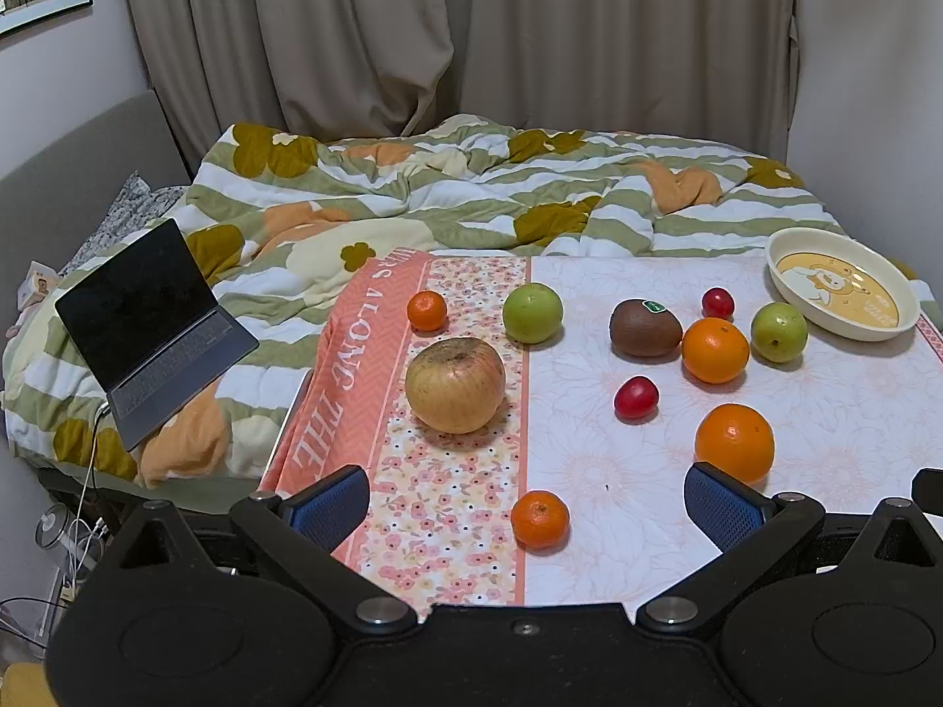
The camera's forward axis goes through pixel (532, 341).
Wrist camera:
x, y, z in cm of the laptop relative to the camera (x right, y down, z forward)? (-70.4, -6.6, 70.0)
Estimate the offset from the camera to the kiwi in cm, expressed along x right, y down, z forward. (9.3, -2.5, 39.7)
